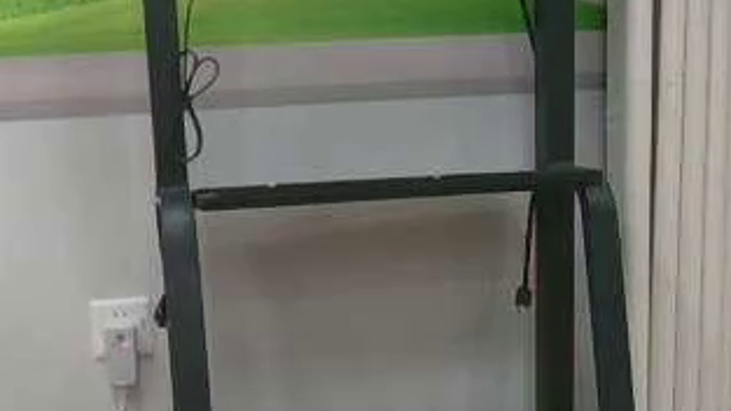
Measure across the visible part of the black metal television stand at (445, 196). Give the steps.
Physical size: about 55.2 cm
Edges: (157, 200), (610, 194)
Apparent size = sqrt((610 - 157)^2 + (200 - 194)^2) = 453 px
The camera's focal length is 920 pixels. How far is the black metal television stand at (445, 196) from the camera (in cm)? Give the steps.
Depth = focal length * physical size / apparent size = 920 * 55.2 / 453 = 112.1 cm
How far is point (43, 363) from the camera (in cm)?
132.0
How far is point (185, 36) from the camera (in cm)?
125.3
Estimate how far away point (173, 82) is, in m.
1.13
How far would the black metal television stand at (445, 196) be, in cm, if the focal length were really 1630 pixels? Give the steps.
Depth = focal length * physical size / apparent size = 1630 * 55.2 / 453 = 198.6 cm
